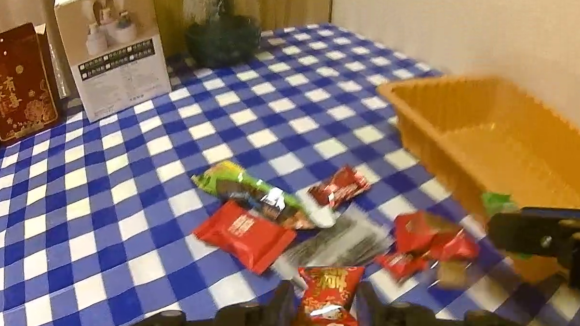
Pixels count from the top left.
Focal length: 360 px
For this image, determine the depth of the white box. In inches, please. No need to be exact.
14 in
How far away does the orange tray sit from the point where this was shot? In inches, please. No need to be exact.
17 in
